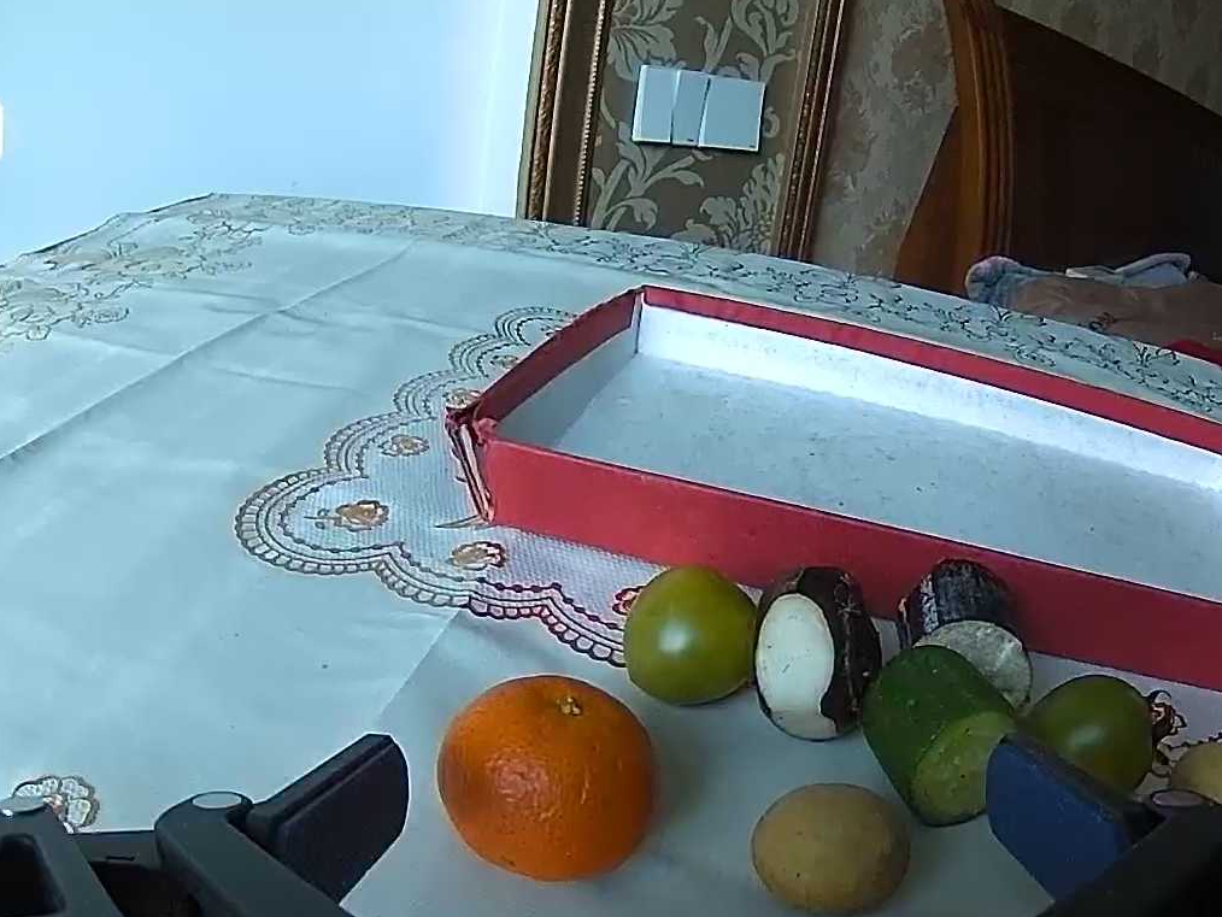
1. Is it wrong to say that the orange at [545, 771] sits left of the cucumber chunk from the camera's point of view?
no
2. If the orange at [545, 771] were stacked directly on top of the cucumber chunk, which way would the orange at [545, 771] have to shift sideways in the image: right or left?
right
